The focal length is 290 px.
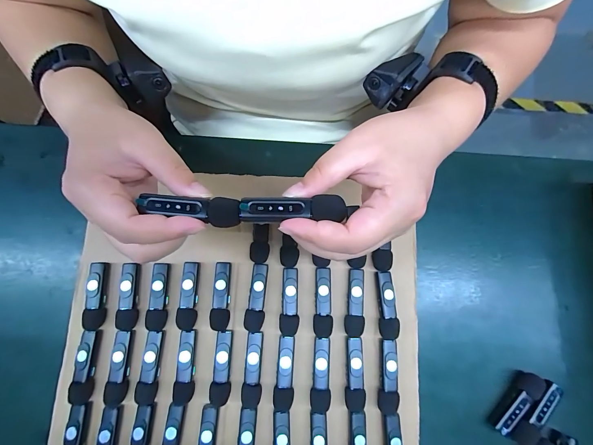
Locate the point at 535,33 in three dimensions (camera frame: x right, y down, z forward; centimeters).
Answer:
(21.0, -16.5, 25.4)

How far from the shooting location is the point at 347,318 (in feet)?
0.939

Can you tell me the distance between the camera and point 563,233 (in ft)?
1.040

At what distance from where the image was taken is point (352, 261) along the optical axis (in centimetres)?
29.5

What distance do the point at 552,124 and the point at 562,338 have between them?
1227mm

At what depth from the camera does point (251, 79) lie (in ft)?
0.799

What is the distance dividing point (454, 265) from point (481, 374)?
0.355ft

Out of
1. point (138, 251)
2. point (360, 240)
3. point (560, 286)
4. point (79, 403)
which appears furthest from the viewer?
point (560, 286)

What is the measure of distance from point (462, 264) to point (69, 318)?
16.22 inches

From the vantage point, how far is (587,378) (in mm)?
291

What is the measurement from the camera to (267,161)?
1.088ft

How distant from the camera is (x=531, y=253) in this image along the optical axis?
31.5 centimetres

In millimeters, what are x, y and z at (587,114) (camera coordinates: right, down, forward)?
(1113, -413, 1108)

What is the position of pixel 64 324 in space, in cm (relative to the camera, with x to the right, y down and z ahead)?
(-23.3, 10.2, 29.1)

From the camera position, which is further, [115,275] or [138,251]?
[115,275]

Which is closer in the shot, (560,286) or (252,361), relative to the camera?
(252,361)

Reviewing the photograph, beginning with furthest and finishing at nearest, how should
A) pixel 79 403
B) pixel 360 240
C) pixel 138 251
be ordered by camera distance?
pixel 79 403
pixel 138 251
pixel 360 240

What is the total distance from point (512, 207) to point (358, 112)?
20.2 centimetres

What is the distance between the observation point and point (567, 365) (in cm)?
29.3

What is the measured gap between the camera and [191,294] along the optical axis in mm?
286

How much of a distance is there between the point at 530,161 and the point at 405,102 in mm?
187

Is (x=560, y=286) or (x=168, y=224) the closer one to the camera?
(x=168, y=224)

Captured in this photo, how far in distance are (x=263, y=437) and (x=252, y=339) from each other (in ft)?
0.283
